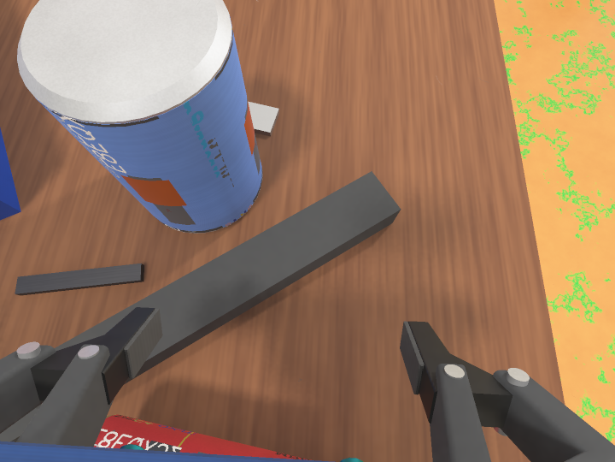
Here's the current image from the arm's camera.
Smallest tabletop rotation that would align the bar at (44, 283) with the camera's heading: 82°
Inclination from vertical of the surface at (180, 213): 0°
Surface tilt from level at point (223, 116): 90°
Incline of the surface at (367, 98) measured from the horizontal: 0°
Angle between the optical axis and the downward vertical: 21°
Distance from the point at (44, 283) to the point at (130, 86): 5.6 inches
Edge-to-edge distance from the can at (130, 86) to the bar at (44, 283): 1.0 inches
